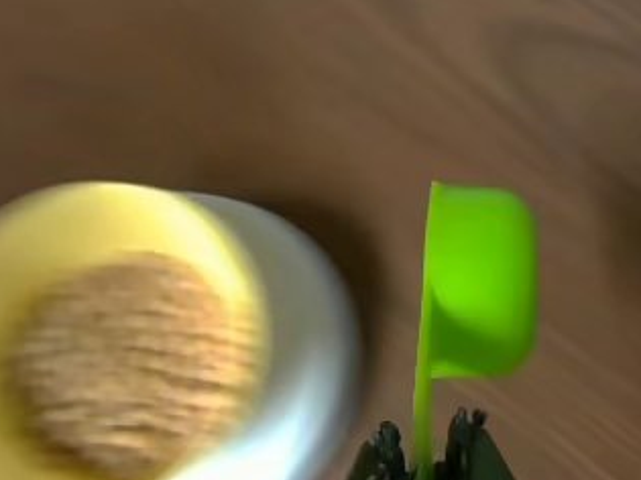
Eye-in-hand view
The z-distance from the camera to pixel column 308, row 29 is 38 cm.
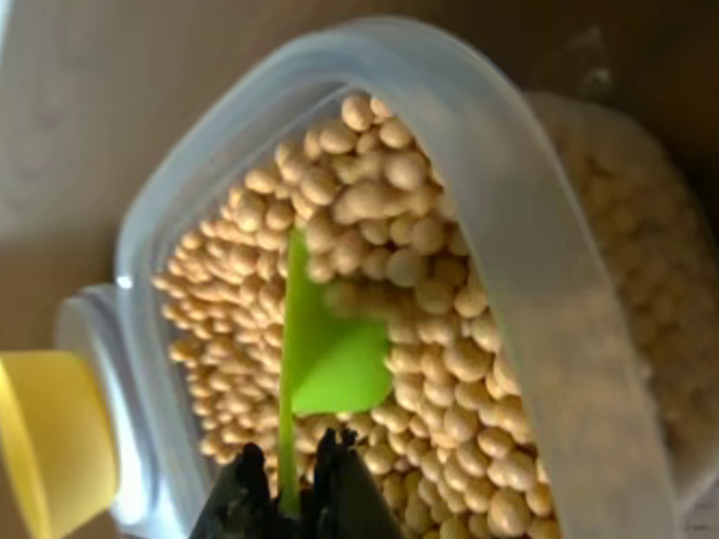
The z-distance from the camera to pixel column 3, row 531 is 103 cm.
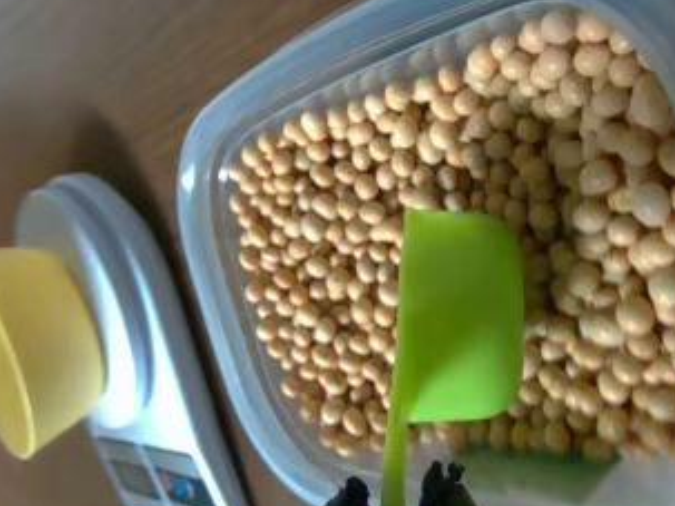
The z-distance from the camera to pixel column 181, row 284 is 38 cm.
